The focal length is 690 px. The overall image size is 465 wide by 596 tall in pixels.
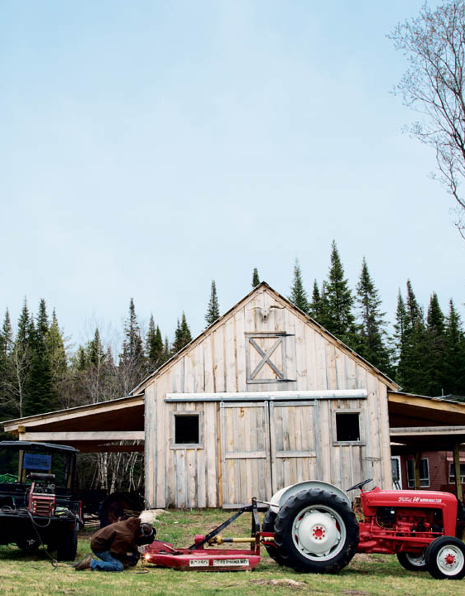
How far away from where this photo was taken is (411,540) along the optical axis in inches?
373

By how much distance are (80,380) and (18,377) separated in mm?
10406

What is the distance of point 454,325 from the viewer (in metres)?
72.4

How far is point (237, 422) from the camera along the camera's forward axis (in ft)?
56.7

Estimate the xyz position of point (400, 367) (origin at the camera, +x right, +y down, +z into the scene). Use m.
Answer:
(17.41, 7.19, 71.10)

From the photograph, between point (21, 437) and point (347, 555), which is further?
point (21, 437)

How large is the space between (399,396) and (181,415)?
18.4 ft

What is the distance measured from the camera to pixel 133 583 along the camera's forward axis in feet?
26.4

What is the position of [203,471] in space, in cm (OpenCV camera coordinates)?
(-73, 432, 1702)

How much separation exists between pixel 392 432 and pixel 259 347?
460 cm

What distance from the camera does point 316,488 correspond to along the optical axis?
362 inches

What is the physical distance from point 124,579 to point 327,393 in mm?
9794

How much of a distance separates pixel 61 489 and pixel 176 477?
4.03m

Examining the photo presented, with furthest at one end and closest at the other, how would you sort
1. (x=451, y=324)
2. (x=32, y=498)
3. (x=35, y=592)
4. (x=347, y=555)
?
(x=451, y=324), (x=32, y=498), (x=347, y=555), (x=35, y=592)

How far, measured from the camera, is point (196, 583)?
8191 mm

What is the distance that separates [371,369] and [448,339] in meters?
51.1

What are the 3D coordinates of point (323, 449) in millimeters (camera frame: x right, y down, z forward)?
(2300, 3801, 17206)

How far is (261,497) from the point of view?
16.8 metres

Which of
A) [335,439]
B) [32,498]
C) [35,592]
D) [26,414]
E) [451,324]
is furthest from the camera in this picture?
[451,324]

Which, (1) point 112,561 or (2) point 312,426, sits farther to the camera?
(2) point 312,426

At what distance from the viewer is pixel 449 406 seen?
17.5m

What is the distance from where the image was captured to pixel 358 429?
18470 mm

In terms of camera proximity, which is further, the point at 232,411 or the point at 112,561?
the point at 232,411
